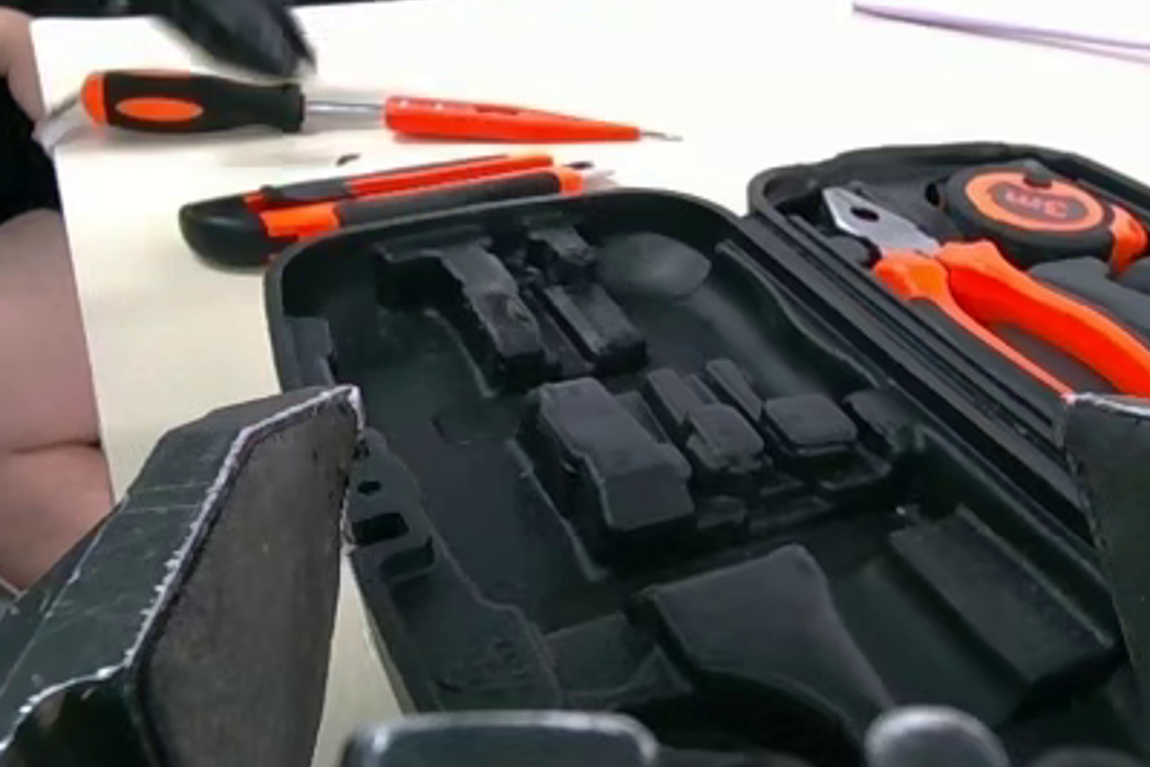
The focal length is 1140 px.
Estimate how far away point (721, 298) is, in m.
0.33
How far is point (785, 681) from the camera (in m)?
0.20
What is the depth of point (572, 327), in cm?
31.5
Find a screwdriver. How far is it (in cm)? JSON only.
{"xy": [148, 102], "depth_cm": 43.7}
